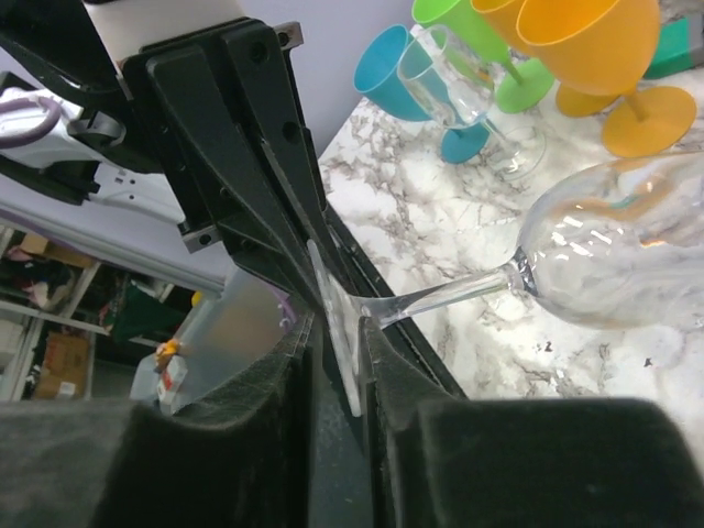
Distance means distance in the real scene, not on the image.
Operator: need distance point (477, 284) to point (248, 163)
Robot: I get 4.1 inches.
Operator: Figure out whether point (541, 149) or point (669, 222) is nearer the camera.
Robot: Point (669, 222) is in front.
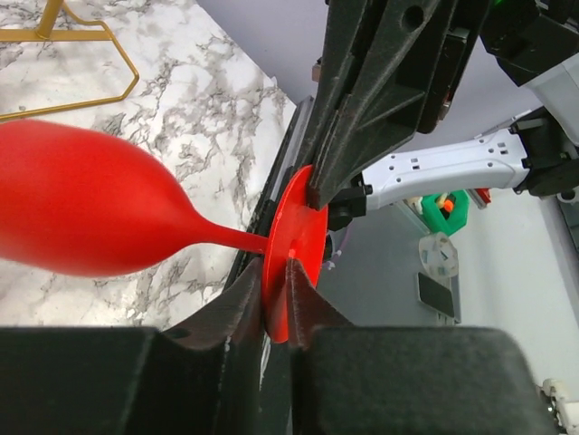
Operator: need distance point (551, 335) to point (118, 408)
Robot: I get 100.2 inches.
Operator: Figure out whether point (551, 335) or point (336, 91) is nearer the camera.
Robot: Point (336, 91) is in front.
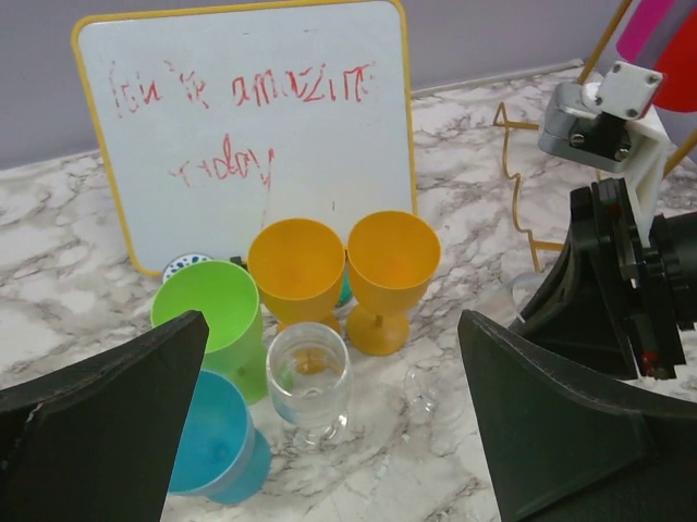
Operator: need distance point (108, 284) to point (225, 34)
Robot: I get 12.9 inches.
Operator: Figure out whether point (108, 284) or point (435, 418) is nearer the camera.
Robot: Point (435, 418) is in front.
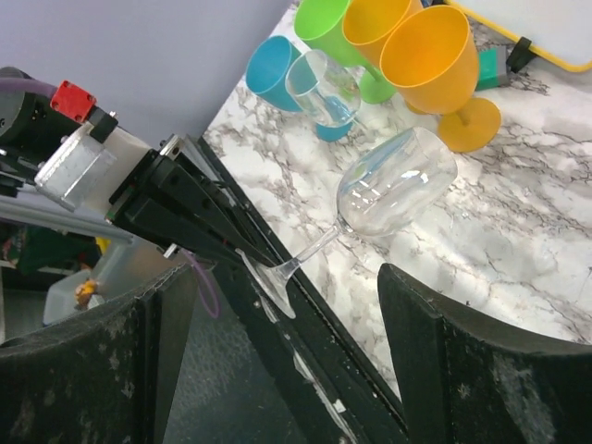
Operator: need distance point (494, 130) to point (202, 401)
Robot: I get 24.5 inches.
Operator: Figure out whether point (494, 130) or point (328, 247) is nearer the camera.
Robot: Point (494, 130) is in front.
